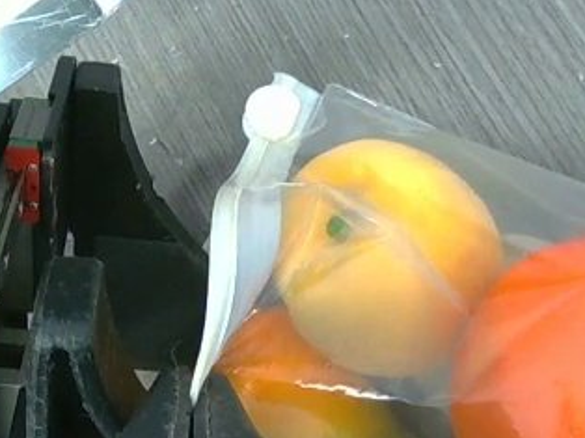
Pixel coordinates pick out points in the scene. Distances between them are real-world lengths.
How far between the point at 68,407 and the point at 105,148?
95 mm

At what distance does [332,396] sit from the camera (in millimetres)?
204

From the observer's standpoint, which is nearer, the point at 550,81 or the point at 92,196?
the point at 92,196

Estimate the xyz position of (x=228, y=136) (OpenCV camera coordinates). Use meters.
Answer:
(-0.024, -0.029, 0.271)

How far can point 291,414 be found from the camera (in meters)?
0.202

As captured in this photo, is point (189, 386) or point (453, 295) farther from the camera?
point (453, 295)

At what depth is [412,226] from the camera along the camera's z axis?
0.631 ft

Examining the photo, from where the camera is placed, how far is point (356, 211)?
194 millimetres

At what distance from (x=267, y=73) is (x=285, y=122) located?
0.069 metres

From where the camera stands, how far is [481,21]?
0.264 meters

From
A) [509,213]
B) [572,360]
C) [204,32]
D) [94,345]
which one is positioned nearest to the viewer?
[94,345]

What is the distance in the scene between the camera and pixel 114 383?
0.128 m

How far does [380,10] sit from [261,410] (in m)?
0.147

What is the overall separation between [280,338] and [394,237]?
0.041m

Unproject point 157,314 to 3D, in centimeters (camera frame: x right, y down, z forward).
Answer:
(-4.3, 3.0, 22.9)

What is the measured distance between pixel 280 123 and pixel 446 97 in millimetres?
80

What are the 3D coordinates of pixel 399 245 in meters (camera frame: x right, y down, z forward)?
(0.027, 0.007, 0.191)

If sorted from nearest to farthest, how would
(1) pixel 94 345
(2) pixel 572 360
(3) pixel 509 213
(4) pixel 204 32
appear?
(1) pixel 94 345
(2) pixel 572 360
(3) pixel 509 213
(4) pixel 204 32

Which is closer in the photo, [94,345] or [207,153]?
[94,345]

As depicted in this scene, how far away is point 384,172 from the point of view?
0.197 m

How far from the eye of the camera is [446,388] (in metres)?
0.200

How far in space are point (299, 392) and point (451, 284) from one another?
0.166 ft

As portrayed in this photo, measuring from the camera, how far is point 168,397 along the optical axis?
0.122 m
